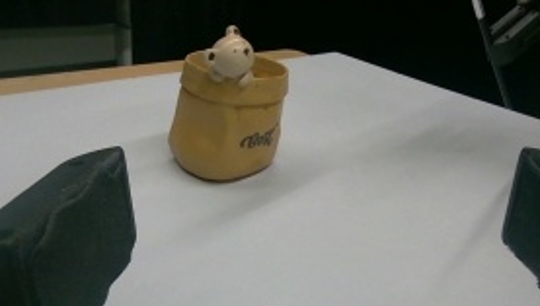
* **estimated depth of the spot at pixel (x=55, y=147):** 329 millimeters
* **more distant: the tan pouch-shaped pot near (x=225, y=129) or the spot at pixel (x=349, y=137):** The spot at pixel (x=349, y=137)
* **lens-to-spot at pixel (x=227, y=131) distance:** 296 millimeters
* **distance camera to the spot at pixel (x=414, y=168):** 382 millimeters
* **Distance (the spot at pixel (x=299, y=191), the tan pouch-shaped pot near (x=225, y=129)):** 73 millimeters
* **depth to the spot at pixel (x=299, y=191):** 318 millimeters
